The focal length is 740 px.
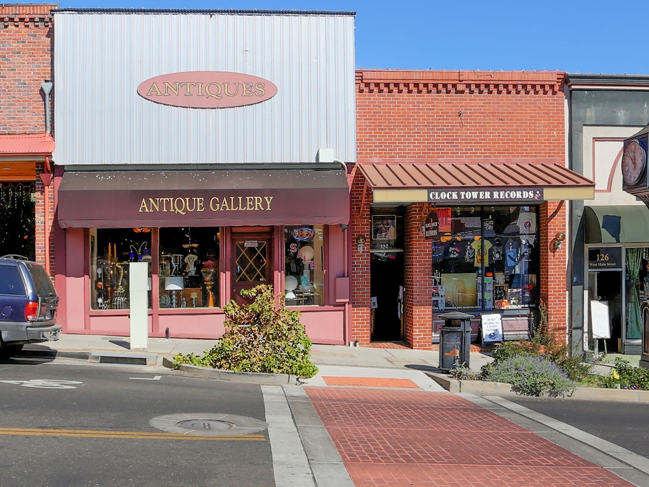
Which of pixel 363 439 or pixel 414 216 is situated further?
pixel 414 216

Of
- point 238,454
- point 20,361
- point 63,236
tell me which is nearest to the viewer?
point 238,454

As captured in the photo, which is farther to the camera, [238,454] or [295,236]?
[295,236]

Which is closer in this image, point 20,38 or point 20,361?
point 20,361

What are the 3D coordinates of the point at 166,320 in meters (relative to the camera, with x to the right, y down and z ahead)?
(-3.50, 1.71, 16.48)

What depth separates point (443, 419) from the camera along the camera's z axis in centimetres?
962

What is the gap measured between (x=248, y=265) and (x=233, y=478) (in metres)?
10.7

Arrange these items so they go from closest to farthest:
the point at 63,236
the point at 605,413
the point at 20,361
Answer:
1. the point at 605,413
2. the point at 20,361
3. the point at 63,236

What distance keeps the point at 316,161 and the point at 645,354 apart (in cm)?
793

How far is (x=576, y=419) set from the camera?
1001 cm

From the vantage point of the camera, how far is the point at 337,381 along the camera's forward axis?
12491 mm

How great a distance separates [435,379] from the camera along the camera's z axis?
1318 centimetres

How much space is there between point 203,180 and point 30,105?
4.18m

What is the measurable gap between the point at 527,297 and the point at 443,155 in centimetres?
399

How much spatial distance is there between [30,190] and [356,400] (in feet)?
34.3

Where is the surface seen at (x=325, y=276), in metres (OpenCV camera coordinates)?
(0.03, 0.75, 16.90)

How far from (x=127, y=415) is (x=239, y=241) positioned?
8.46m

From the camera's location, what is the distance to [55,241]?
642 inches

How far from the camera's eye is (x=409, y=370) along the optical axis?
46.3ft

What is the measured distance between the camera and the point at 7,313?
11.9m

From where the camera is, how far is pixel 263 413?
30.7 feet

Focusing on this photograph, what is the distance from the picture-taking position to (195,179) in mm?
16189

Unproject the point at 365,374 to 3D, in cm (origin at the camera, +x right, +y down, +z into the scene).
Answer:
(76, 240, 1345)
